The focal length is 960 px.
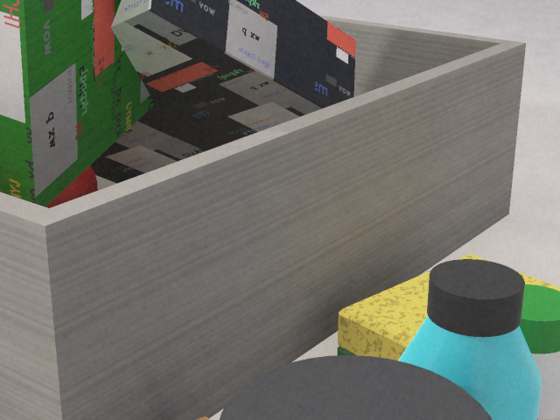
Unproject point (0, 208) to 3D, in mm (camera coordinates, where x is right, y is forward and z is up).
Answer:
(-100, 344, 0)

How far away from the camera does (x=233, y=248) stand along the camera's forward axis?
0.42 meters

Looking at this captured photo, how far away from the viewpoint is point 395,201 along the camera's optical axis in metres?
0.53

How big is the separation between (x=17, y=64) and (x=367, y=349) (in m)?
0.21

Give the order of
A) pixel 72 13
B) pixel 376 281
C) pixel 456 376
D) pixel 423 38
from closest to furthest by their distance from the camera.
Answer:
pixel 456 376 < pixel 72 13 < pixel 376 281 < pixel 423 38

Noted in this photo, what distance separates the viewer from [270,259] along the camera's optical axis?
0.45 meters

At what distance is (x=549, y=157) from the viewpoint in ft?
2.60

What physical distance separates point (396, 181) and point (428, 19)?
2.964ft

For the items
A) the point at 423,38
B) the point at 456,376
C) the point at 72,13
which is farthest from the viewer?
the point at 423,38

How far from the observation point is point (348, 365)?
292 mm

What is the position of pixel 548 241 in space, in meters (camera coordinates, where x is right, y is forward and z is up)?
(0.174, 0.625, -0.021)

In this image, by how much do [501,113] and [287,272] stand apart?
0.23m

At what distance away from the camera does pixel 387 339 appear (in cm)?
45.3

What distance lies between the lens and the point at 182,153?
633 mm

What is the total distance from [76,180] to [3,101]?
0.523 feet

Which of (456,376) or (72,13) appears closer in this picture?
(456,376)

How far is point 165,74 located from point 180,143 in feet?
0.31

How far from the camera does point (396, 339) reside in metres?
0.45

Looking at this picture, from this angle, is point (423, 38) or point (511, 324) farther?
point (423, 38)

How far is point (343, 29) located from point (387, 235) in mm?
219

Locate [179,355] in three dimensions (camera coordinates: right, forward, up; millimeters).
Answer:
(-42, 406, -61)

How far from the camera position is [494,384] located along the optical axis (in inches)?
11.77
